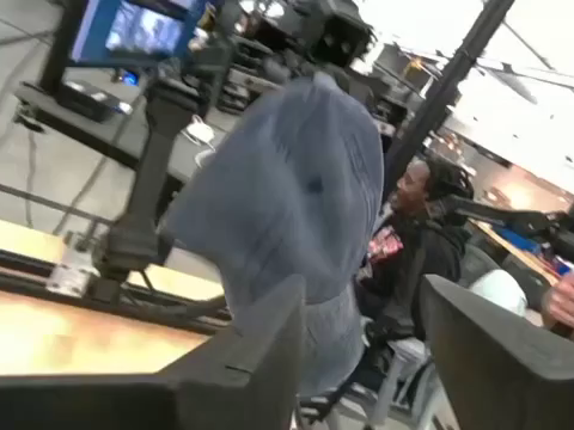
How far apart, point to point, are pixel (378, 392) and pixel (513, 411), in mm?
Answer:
I'd say 988 millimeters.
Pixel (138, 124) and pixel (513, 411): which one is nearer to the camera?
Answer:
Pixel (513, 411).
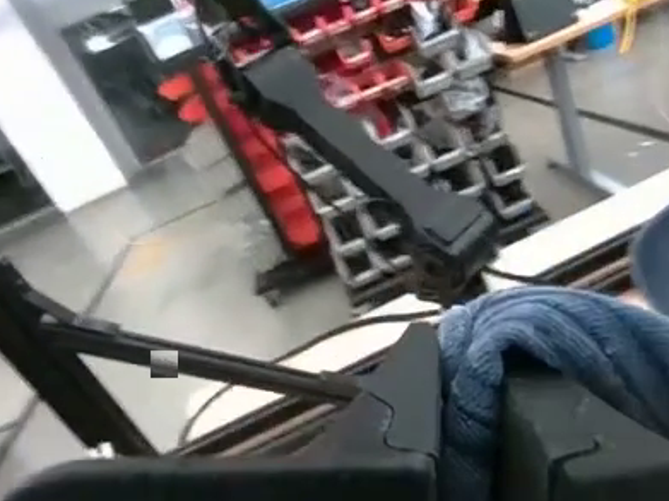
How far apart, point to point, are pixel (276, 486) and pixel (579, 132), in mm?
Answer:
I'd say 2708 millimeters.
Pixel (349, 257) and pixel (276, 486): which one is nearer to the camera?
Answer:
Pixel (276, 486).
